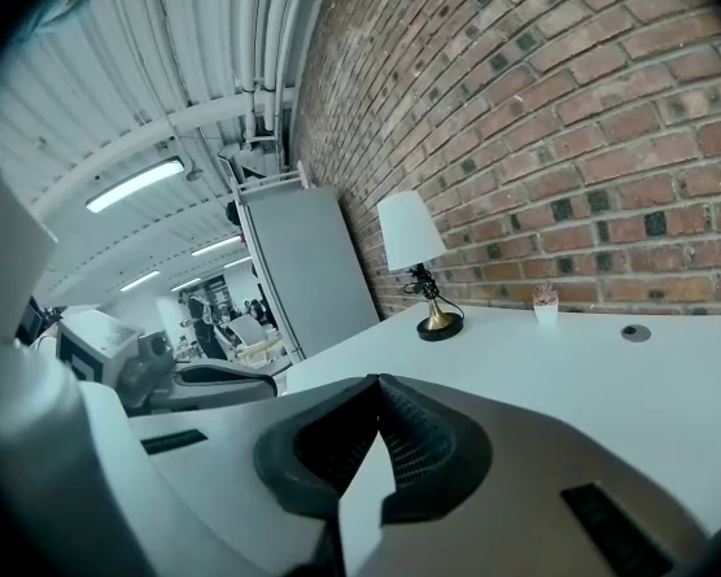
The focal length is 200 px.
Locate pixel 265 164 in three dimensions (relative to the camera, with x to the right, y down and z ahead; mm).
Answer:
(-1285, -1612, 2186)

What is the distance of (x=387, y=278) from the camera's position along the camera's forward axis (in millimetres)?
1055

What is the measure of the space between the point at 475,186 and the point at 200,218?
14.355ft

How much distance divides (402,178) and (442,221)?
0.237 meters

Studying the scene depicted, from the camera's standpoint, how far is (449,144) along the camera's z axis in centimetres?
42.8

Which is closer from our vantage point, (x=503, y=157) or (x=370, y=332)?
(x=503, y=157)

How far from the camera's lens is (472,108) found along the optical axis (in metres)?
0.318

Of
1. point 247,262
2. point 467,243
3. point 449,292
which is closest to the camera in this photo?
point 467,243

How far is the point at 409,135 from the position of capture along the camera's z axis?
53.2 cm

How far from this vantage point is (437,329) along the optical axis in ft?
1.600

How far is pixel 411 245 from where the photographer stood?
16.77 inches

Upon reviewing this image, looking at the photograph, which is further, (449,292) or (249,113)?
(249,113)

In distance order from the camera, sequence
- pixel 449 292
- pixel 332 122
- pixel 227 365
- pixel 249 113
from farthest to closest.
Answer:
pixel 249 113
pixel 332 122
pixel 449 292
pixel 227 365

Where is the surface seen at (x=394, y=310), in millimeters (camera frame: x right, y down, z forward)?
(196, 128, 1109)

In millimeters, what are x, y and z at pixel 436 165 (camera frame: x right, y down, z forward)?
(223, -370, 496)

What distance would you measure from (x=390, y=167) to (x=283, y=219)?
64.3 cm

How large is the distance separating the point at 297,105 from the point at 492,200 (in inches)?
76.34

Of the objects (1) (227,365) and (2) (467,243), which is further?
(2) (467,243)

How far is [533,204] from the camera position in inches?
12.14

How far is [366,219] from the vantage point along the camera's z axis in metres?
1.016

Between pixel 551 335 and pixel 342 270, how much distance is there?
100.4cm

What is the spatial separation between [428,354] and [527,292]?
298 millimetres

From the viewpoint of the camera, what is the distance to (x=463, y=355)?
381mm
